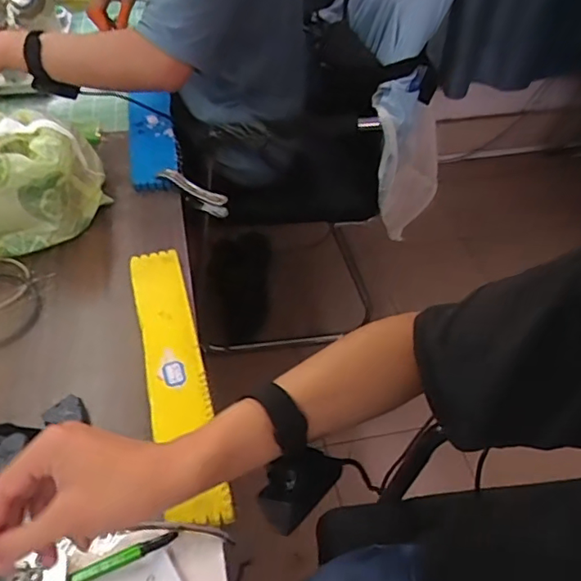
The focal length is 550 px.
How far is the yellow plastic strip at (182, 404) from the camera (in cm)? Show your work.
Opposite edges: (159, 250), (201, 524)
Physical size ≈ 29.1 cm
Size in pixels = sqrt((201 - 159)^2 + (524 - 250)^2) = 277 px
Depth = focal length * physical size / size in pixels = 550 * 29.1 / 277 = 57.8 cm
